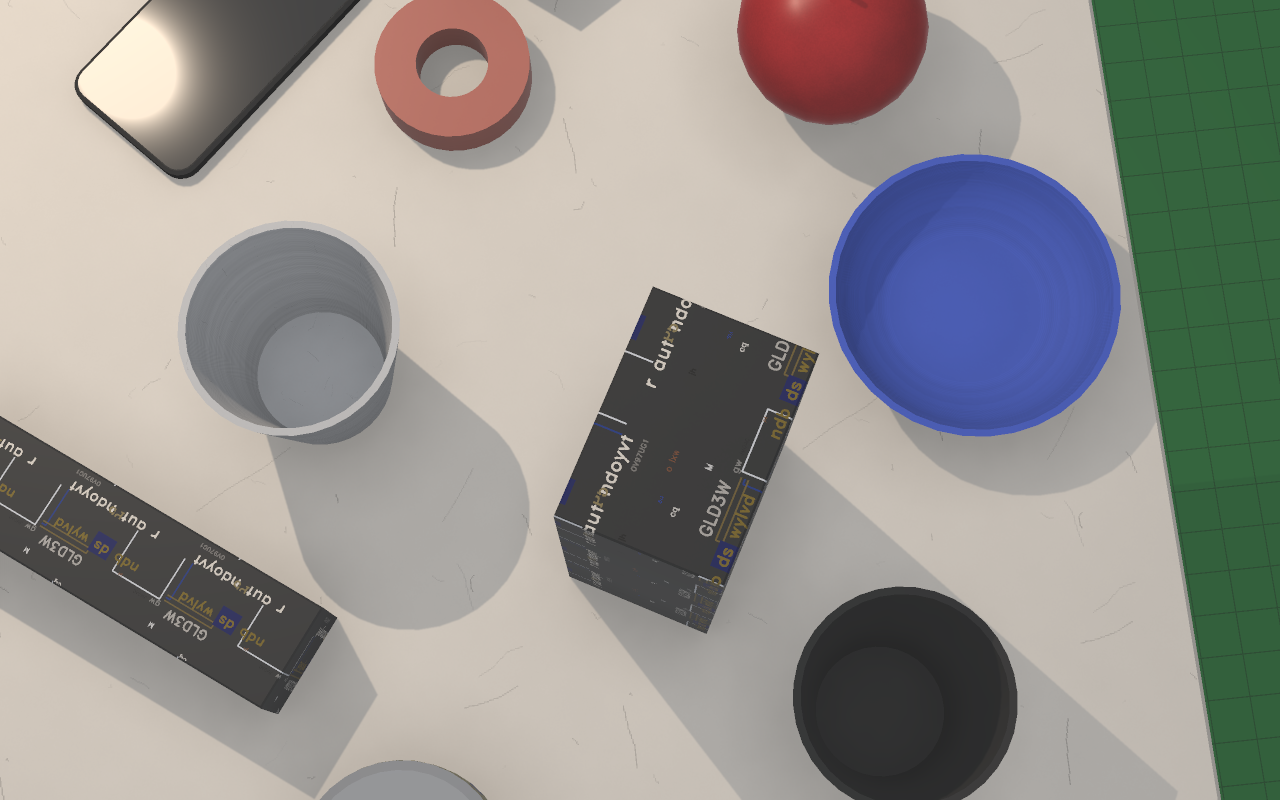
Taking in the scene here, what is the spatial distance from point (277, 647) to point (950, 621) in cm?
26.9

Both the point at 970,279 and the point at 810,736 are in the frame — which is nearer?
the point at 810,736

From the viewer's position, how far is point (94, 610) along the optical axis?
0.849 m

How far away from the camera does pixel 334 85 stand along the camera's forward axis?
899 mm

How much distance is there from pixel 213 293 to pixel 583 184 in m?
0.177

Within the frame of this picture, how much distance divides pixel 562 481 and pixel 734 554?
189mm

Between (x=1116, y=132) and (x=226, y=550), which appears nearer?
(x=226, y=550)

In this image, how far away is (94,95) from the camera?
88.9 centimetres

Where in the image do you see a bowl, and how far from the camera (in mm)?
(974,295), 874 mm

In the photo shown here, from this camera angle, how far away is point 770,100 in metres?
0.865

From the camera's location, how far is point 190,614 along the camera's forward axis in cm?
80.8

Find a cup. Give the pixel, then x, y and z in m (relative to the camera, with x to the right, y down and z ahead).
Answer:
(905, 697), at (0.111, 0.125, 0.838)

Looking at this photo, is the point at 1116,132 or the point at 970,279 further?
the point at 1116,132

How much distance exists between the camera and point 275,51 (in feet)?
2.930

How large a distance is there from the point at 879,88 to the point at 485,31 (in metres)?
0.177

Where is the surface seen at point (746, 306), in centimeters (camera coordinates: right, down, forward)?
(4.7, -4.1, 87.7)

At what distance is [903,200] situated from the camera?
2.851 feet

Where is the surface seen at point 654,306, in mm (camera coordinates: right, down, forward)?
(5, -33, 703)

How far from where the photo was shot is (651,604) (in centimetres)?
82.5
